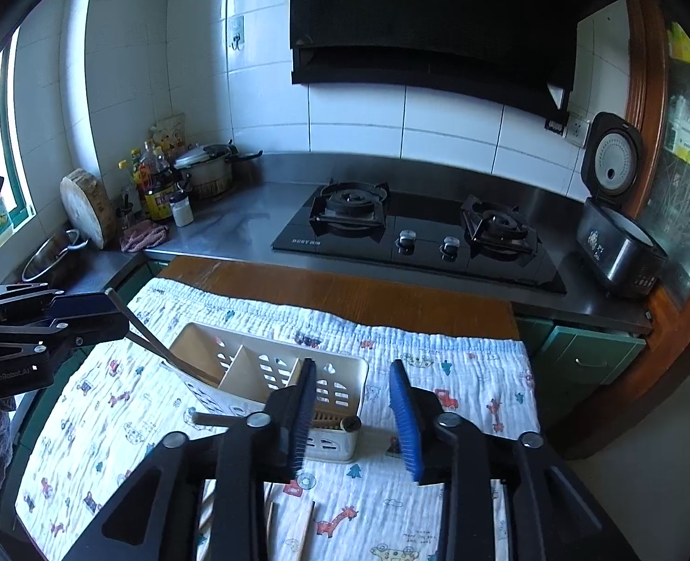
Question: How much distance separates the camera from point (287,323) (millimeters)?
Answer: 462 mm

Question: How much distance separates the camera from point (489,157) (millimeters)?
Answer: 823 mm

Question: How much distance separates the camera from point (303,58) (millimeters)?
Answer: 704 mm

